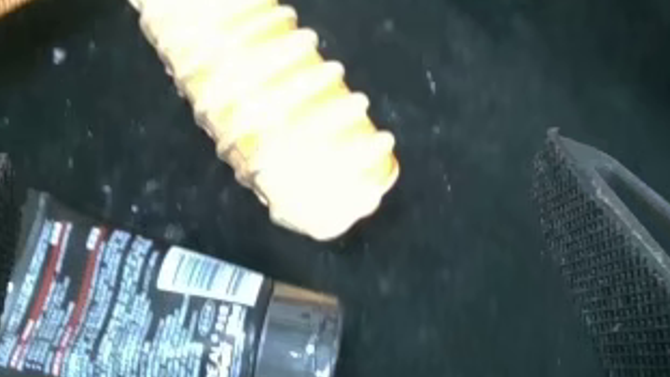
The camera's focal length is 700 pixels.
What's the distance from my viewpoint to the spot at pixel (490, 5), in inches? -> The depth is 15.1 in.
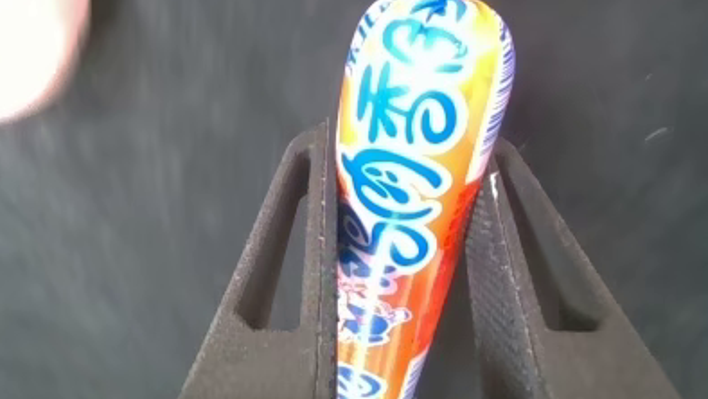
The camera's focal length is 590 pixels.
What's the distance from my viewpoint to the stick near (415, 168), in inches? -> The depth is 3.8 in.
